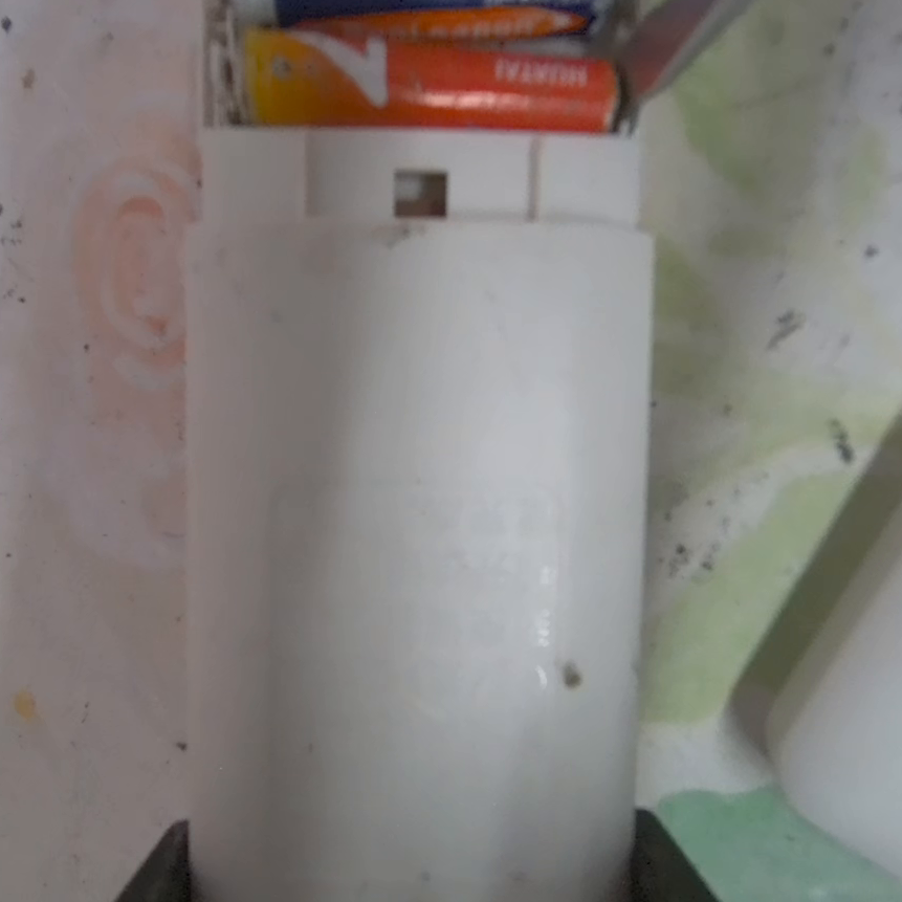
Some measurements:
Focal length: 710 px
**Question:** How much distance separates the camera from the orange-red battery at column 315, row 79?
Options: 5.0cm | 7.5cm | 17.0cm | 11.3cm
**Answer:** 7.5cm

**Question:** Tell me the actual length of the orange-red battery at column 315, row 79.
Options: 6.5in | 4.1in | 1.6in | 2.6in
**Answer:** 1.6in

